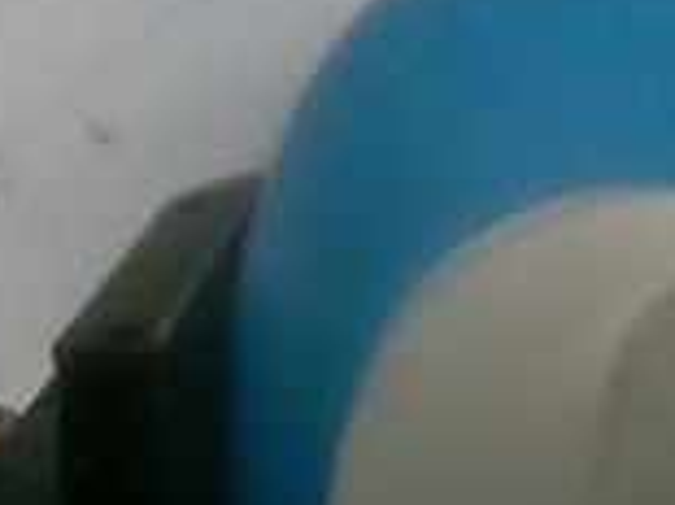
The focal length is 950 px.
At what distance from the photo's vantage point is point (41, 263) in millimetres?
235

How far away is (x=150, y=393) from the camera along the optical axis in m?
0.077

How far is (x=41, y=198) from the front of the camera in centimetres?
23.3

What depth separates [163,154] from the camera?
0.229 m

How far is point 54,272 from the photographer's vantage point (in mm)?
235

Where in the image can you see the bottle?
(563,128)

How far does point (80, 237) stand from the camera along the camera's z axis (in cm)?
23.4
